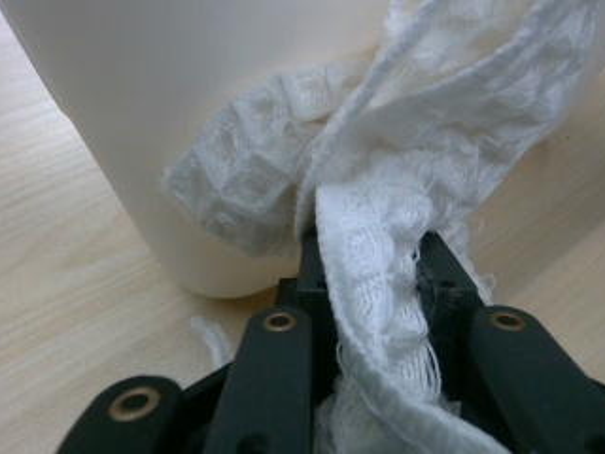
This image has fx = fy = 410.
Any idea how far the surface at (x=239, y=74) is from the white waffle-textured cloth at (x=379, y=235) in m? Round it. Reply in plain English. Answer: Straight-line distance, the surface at (x=239, y=74) to the white waffle-textured cloth at (x=379, y=235): 0.05 meters.
Camera distance of the surface at (x=496, y=195) in m? Round it. Use a full sentence. Answer: The surface at (x=496, y=195) has a depth from the camera of 0.22 meters.
Can you tell if the white waffle-textured cloth at (x=379, y=235) is closer to the camera than the surface at (x=29, y=74)? Return a boolean. Answer: True
Give me the depth of the surface at (x=386, y=358). (Unit: m) Round it. Use a full sentence. Answer: In this image, the depth of the surface at (x=386, y=358) is roughly 0.07 meters.
